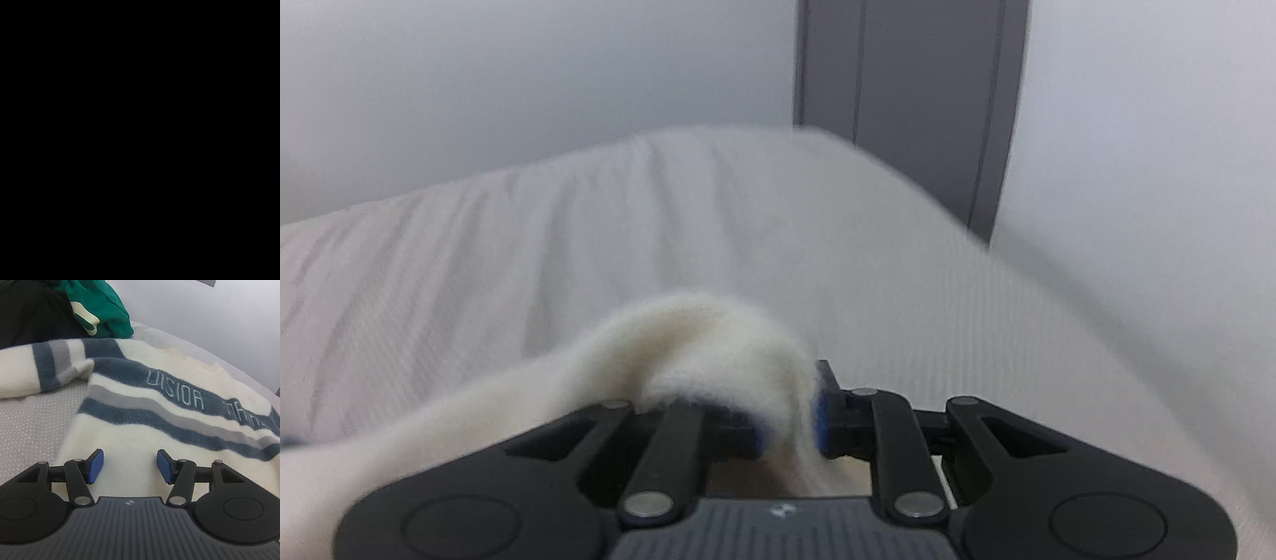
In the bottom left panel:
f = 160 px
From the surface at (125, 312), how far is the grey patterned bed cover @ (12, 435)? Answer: 17.1 in
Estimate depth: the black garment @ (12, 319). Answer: 6.9 in
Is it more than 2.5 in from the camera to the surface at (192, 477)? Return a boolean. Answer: true
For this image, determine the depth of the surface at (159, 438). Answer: 7.8 in
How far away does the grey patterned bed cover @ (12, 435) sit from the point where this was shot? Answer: 6.2 in
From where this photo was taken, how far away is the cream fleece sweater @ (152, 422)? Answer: 8.4 in
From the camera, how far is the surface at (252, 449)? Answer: 9.7 in
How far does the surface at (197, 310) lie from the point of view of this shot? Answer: 49.0 in
